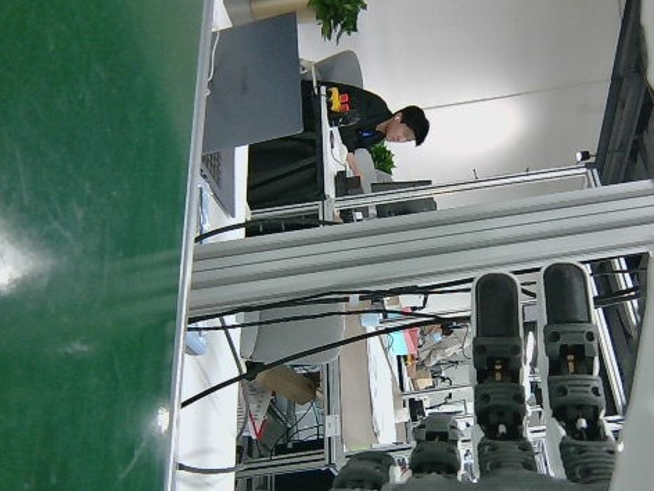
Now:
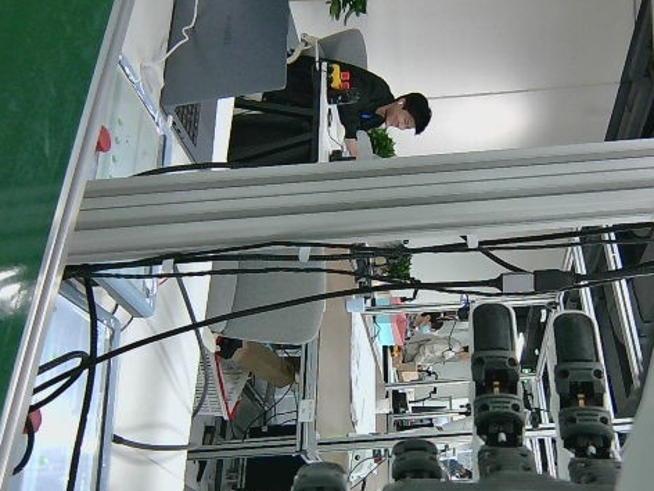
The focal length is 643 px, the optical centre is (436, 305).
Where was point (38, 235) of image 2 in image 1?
[170, 316]
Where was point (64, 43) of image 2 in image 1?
[169, 160]
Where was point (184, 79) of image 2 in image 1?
[208, 131]
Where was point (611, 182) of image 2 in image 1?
[608, 222]
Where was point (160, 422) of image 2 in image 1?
[208, 447]
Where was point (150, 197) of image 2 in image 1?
[220, 261]
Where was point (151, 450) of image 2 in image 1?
[205, 473]
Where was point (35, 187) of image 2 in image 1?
[165, 280]
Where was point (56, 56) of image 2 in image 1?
[166, 172]
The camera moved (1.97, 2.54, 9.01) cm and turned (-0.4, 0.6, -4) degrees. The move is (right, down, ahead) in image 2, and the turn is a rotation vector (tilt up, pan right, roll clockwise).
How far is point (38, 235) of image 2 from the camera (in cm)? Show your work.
Same point in image 1: (170, 316)
Lens distortion: small
Without the rotation = (170, 316) rotated by (0.4, -0.6, 4) degrees = (162, 293)
Shift in x = 162 - 38 = 124 px
Pixels from centre = 162 - 436 = -274 px
Depth = (focal length × move right - pixels from centre × move ahead) / shift = (643 × 1.97 - (-274) × 9.01) / 124 = (1266.71 - (-2468.74)) / 124 = 3735.45 / 124 = 30.1 cm
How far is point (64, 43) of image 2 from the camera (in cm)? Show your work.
Same point in image 1: (169, 160)
Lens distortion: small
Without the rotation = (169, 160) rotated by (0.4, -0.6, 4) degrees = (172, 136)
Shift in x = 172 - 64 = 108 px
Pixels from centre = 172 - 436 = -264 px
Depth = (focal length × move right - pixels from centre × move ahead) / shift = (643 × 1.97 - (-264) × 9.01) / 108 = (1266.71 - (-2378.64)) / 108 = 3645.35 / 108 = 33.8 cm
